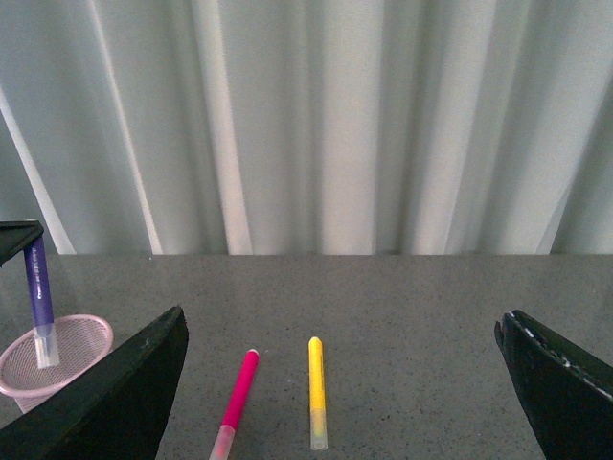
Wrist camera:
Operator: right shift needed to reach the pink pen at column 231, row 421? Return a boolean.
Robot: False
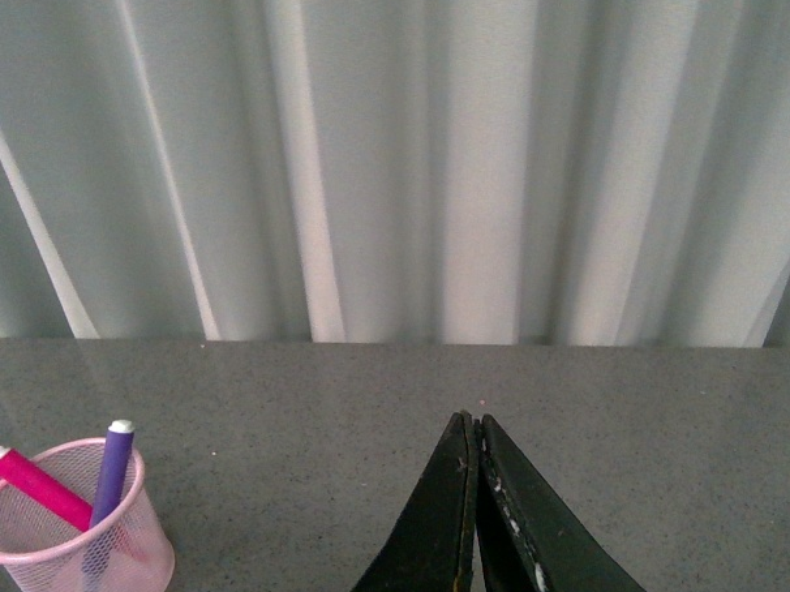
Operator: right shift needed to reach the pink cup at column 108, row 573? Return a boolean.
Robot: False
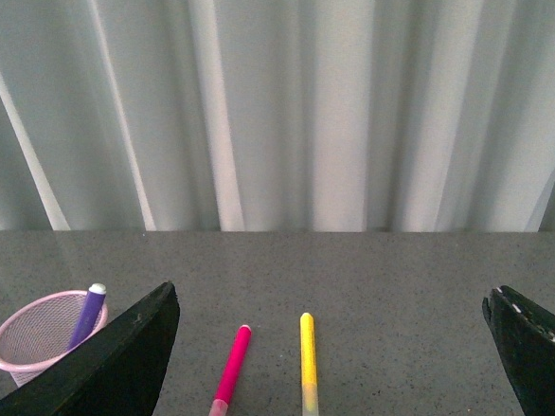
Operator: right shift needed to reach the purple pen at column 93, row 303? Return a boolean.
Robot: False
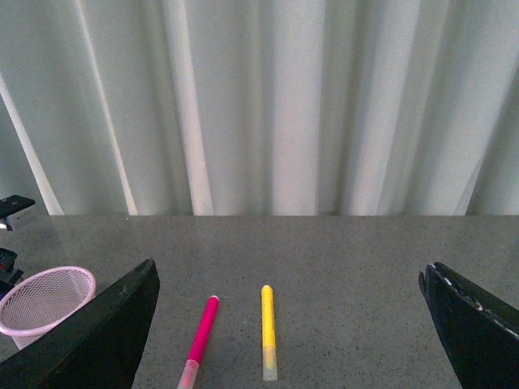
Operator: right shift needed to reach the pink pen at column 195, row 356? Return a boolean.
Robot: False
